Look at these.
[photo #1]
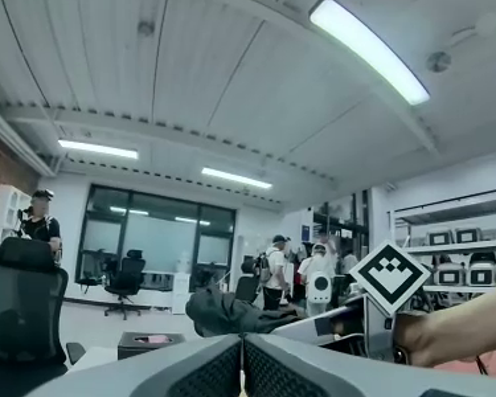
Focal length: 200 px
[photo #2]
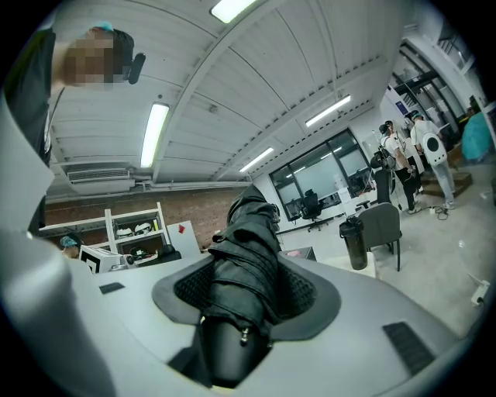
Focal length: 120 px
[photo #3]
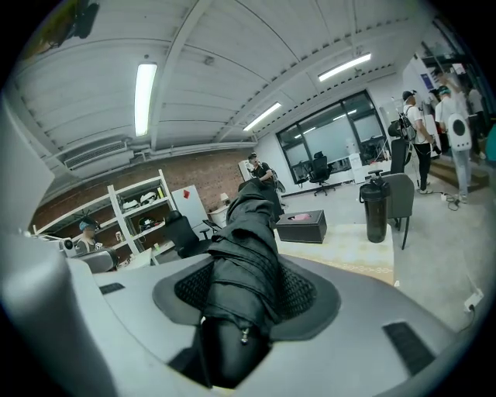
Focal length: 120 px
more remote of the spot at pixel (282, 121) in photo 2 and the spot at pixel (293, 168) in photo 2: spot at pixel (293, 168) in photo 2
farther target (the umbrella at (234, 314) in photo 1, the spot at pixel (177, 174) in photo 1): spot at pixel (177, 174) in photo 1
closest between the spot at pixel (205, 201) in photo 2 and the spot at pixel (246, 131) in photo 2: spot at pixel (246, 131) in photo 2
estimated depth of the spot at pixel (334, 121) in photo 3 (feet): 9.3
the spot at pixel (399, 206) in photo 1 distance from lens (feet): 23.4
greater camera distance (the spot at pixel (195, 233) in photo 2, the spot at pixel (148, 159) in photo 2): spot at pixel (195, 233) in photo 2
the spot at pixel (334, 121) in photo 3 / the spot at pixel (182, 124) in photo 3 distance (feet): 14.4
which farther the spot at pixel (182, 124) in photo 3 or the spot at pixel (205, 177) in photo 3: spot at pixel (205, 177) in photo 3
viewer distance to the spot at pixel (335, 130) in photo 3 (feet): 9.5
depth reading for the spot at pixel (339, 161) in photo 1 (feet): 10.6
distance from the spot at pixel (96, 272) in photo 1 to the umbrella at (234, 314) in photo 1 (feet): 15.5
